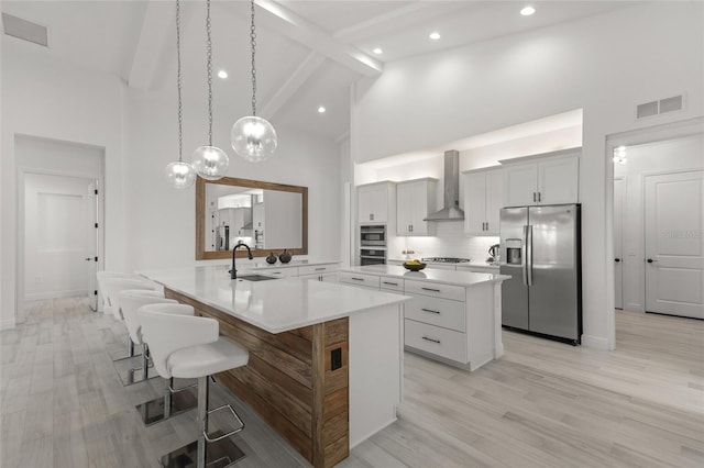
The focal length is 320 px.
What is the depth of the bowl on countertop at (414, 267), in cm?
367.2
